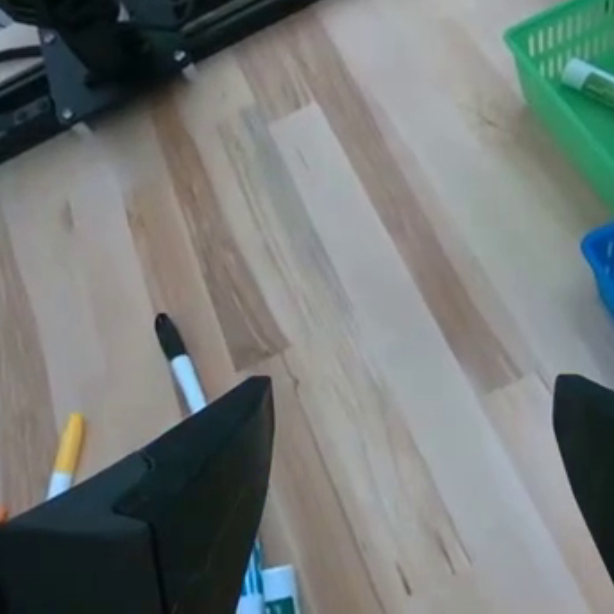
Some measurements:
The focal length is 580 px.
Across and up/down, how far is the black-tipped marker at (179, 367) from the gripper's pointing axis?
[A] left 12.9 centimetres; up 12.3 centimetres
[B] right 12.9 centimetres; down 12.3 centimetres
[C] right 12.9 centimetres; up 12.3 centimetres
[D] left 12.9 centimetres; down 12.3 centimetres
D

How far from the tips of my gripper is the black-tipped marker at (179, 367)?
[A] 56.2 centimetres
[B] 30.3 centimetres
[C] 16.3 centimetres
B

